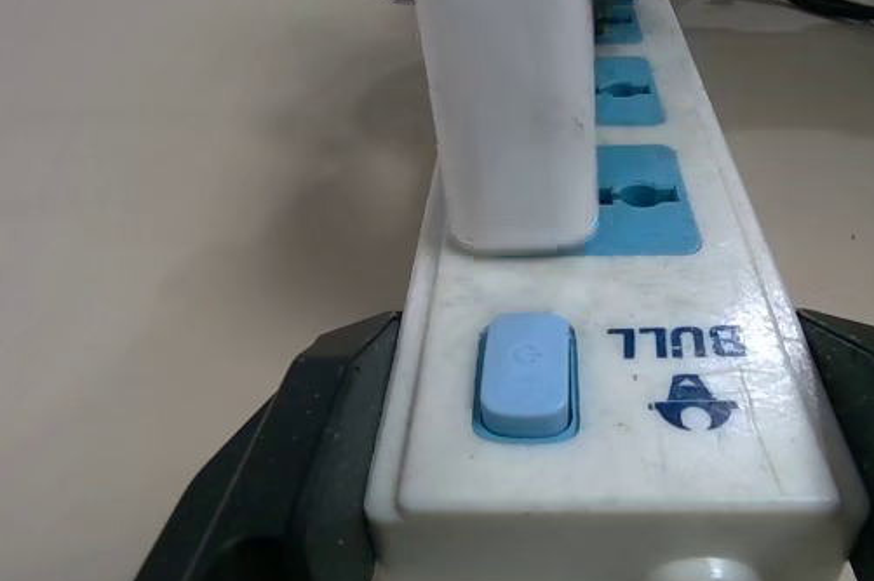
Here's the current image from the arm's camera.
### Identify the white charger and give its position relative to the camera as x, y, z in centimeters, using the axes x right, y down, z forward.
(-0.4, -2.6, 8.4)

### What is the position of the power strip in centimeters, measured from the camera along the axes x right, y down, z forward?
(1.0, 1.3, 8.7)

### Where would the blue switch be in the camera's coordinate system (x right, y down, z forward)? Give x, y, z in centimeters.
(-0.1, 1.1, 8.5)

